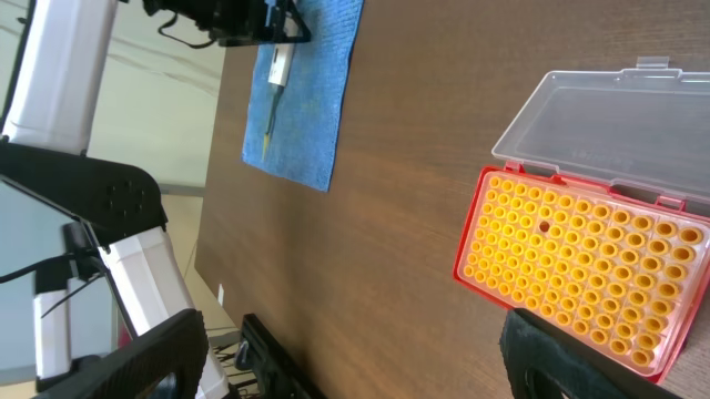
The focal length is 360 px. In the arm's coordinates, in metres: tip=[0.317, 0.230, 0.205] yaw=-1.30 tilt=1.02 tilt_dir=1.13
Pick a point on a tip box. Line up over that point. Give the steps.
Tip box: pixel (588, 278)
Spot straight below the gripper: (581, 280)
Offset right in the picture ≈ 0.002 m
Offset up in the picture ≈ 0.001 m
Picture right, in the arm's axes = (cos(yaw), sin(yaw)) = (cos(-1.30), sin(-1.30)) = (0.267, -0.964)
Picture up, in the arm's axes = (-sin(yaw), cos(yaw)) = (0.964, 0.267)
Move = offset right × picture right + offset up × picture up = 0.002 × (0.267, -0.964) + 0.001 × (0.964, 0.267) = (0.001, -0.002) m
Goal = tip + move = (0.317, 0.230) + (0.001, -0.002) = (0.318, 0.228) m
Distance to move = √(0.001² + (-0.002)²) = 0.002 m
Lined up to begin with (within 0.02 m)? 0.002 < 0.02, so yes
